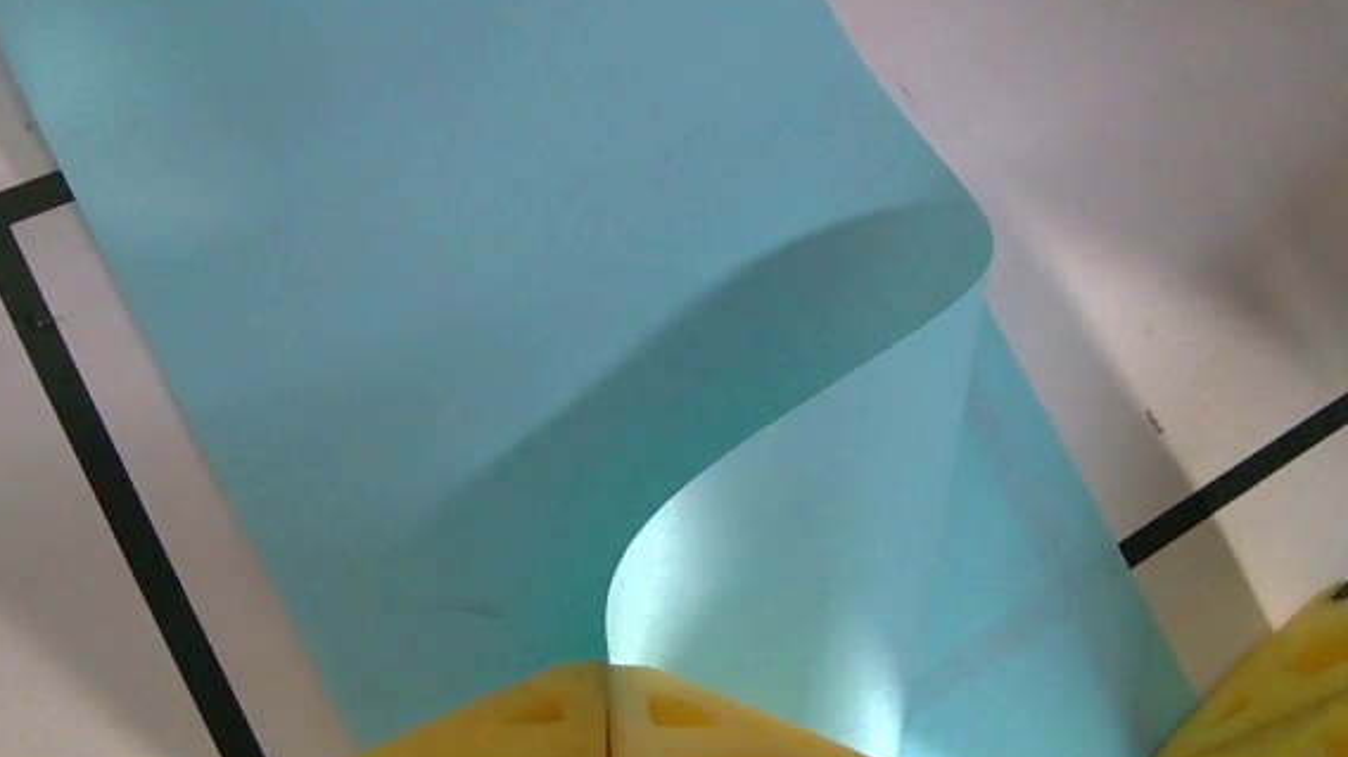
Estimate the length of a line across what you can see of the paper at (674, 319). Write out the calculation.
Physical size: about 10.2 cm
Opposite edges: (250, 529), (952, 183)
Size in the image = sqrt((952 - 250)^2 + (529 - 183)^2) = 783 px
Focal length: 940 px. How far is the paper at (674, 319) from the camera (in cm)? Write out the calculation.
Distance from the camera = focal length * physical size / size in the image = 940 * 10.2 / 783 = 12.2 cm
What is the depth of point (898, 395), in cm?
12.2
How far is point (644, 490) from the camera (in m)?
0.115
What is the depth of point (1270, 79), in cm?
14.5
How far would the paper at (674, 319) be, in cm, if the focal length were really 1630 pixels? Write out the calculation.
Distance from the camera = focal length * physical size / size in the image = 1630 * 10.2 / 783 = 21.2 cm
